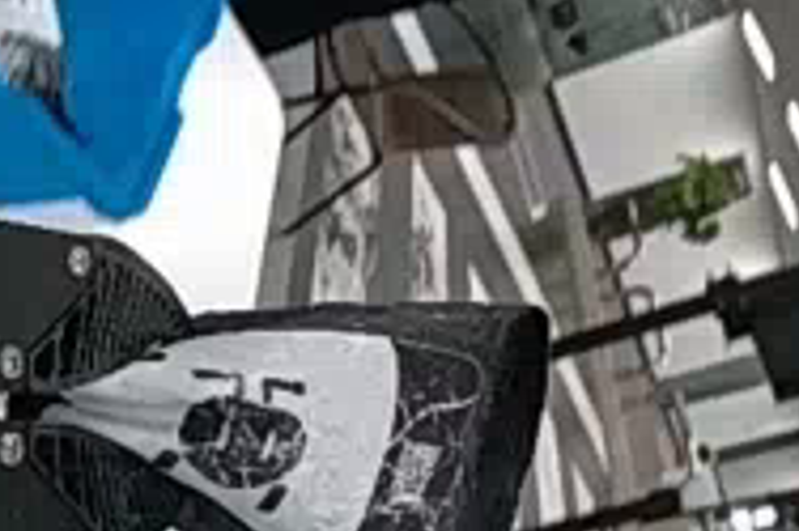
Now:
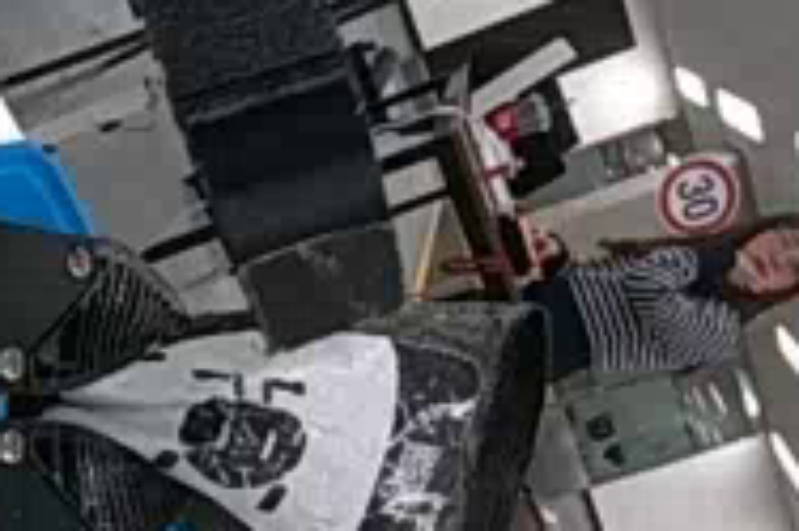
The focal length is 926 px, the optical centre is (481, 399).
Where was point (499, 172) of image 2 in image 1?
out of view
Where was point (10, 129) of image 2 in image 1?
out of view
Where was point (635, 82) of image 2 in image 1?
out of view
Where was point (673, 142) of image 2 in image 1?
out of view
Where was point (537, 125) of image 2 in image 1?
out of view
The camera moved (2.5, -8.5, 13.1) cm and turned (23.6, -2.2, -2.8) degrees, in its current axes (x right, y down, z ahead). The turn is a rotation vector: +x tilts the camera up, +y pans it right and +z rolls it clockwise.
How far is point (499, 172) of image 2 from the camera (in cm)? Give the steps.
Same point in image 1: out of view, so can't triangulate
Depth: about 188.7 cm
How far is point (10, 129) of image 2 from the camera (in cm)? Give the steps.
Same point in image 1: out of view, so can't triangulate
Depth: about 63.5 cm
